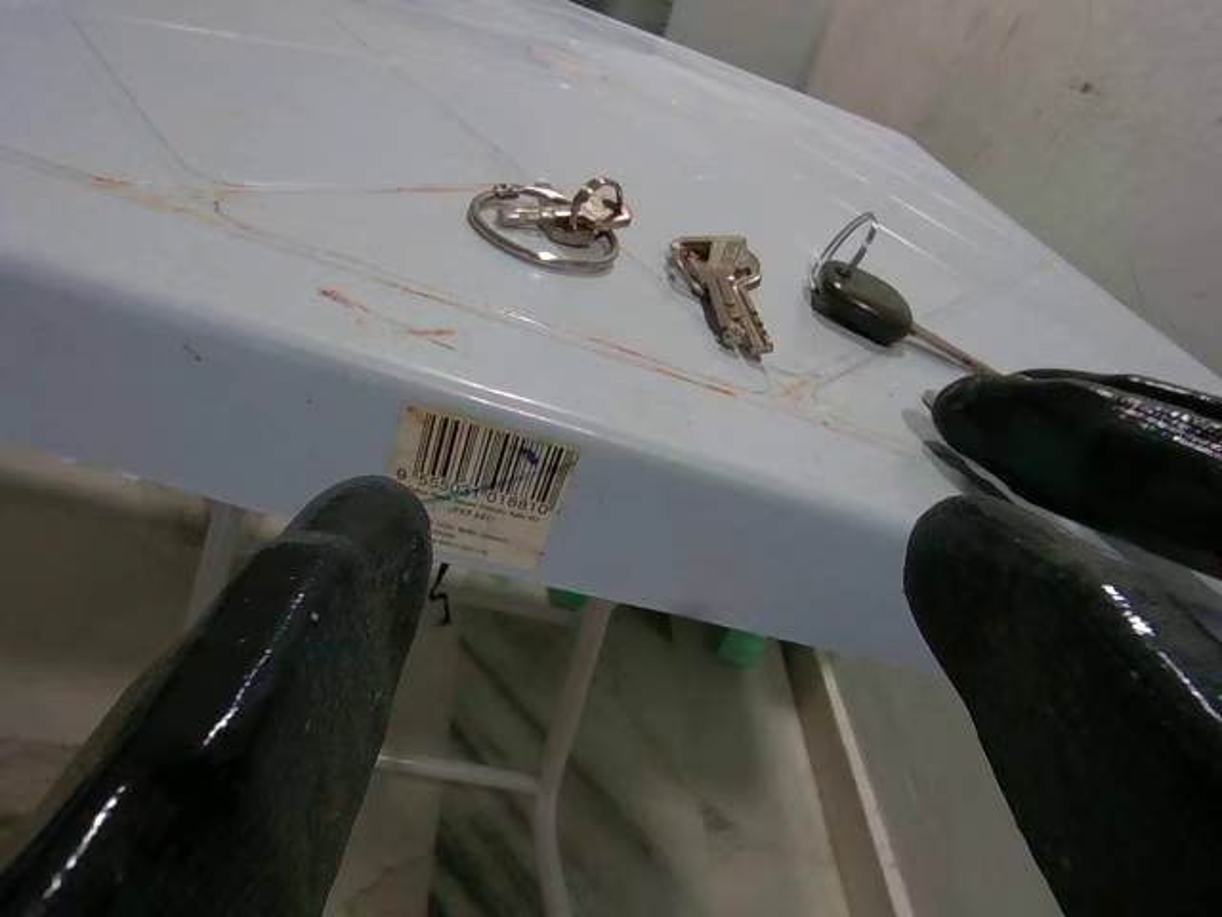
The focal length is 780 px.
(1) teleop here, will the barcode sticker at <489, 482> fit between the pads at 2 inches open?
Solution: yep
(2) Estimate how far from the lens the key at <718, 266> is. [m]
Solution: 0.234 meters
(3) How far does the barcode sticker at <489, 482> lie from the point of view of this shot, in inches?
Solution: 6.2 inches
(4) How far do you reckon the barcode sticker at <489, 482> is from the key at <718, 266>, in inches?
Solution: 4.4 inches
